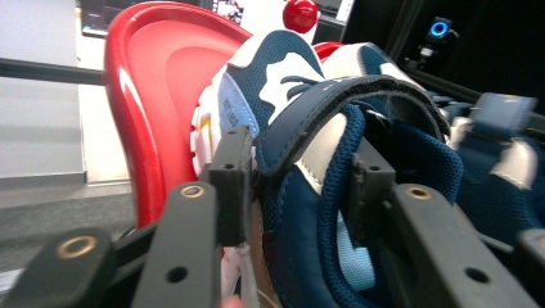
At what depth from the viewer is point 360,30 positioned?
1363mm

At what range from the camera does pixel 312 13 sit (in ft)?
0.790

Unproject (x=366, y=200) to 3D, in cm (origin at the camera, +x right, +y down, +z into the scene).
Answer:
(2.6, 1.3, 7.5)

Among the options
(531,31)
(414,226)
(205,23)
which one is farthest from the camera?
(531,31)

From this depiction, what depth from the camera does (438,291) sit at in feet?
0.158

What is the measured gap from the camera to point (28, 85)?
1.183m

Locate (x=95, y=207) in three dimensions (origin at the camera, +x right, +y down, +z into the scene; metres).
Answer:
(-0.895, 0.276, 1.410)

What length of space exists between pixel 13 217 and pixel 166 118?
1549mm

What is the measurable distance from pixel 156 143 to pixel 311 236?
10.5 cm

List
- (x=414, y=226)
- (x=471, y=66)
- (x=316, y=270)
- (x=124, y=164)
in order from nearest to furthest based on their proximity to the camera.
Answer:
(x=414, y=226)
(x=316, y=270)
(x=471, y=66)
(x=124, y=164)

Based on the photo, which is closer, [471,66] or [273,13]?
[471,66]

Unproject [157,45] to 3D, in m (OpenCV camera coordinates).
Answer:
(-0.077, -0.073, 0.188)

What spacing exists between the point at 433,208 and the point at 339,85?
0.046m

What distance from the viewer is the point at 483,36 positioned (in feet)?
3.660

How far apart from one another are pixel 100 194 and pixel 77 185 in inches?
5.42

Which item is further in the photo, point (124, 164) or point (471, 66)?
point (124, 164)

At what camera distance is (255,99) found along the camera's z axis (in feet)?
0.428

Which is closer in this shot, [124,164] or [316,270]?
[316,270]

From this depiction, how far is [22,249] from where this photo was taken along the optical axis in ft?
3.701

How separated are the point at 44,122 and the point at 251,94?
1.552 metres

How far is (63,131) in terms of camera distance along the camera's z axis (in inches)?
52.76

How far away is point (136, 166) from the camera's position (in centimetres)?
14.3

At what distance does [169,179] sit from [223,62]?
0.114 meters
